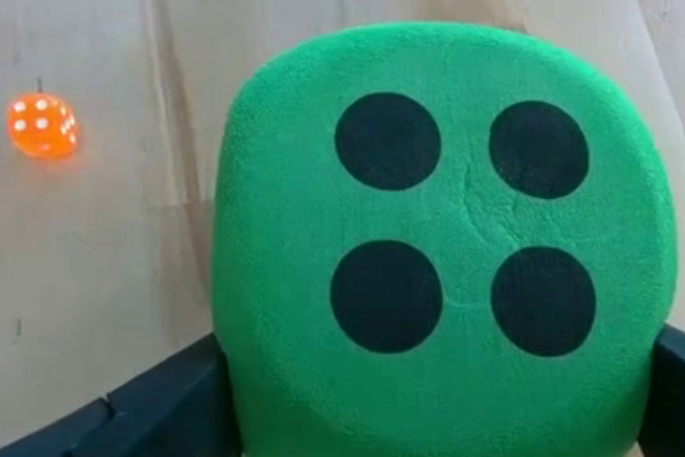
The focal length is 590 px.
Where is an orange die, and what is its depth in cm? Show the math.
Location: (43, 128)
Endpoints: (43, 94), (43, 156)
Span in the image = 156 - 94 = 62 px
True span ≈ 1.8 cm
Depth = focal length · true span / span in the image = 590 · 1.8 / 62 = 17.1 cm
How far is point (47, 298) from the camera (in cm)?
16.4
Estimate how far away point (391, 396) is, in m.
0.09
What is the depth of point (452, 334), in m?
0.09
